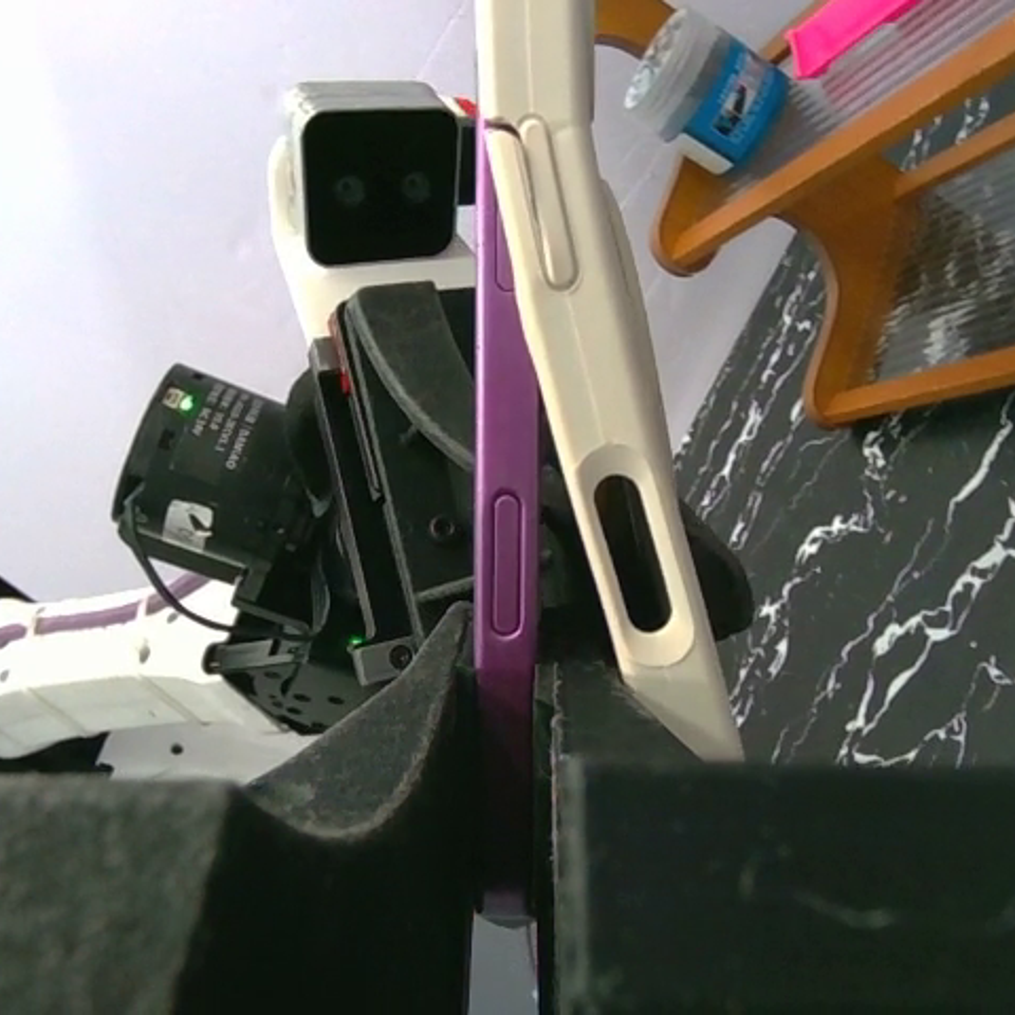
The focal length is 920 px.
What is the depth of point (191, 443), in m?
0.277
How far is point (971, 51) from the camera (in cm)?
34.4
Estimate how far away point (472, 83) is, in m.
0.703
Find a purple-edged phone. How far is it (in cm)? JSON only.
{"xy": [506, 396], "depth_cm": 11.8}
